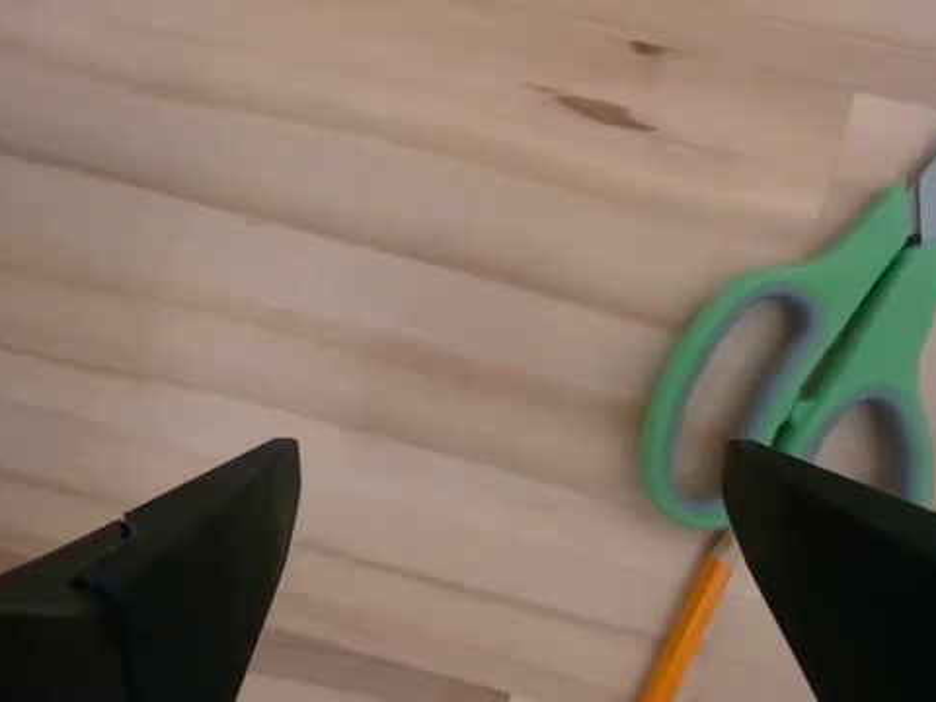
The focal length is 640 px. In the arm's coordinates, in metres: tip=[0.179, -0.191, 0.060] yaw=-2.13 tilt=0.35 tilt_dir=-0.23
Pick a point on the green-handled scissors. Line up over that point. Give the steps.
Green-handled scissors: pixel (864, 293)
Spot straight below the gripper: (524, 416)
Offset right in the picture ≈ 0.087 m
Offset up in the picture ≈ 0.033 m
Picture right, in the arm's axes = (cos(yaw), sin(yaw)) = (cos(-2.13), sin(-2.13)) = (-0.531, -0.848)
Picture up, in the arm's axes = (-sin(yaw), cos(yaw)) = (0.848, -0.531)
Move = offset right · picture right + offset up · picture up = 0.087 · (-0.531, -0.848) + 0.033 · (0.848, -0.531) = (-0.018, -0.091) m
Goal = tip + move = (0.179, -0.191) + (-0.018, -0.091) = (0.161, -0.282) m
Distance to move = √((-0.018)² + (-0.091)²) = 0.093 m
Lined up already (within 0.02 m)? 0.093 ≥ 0.02, so no
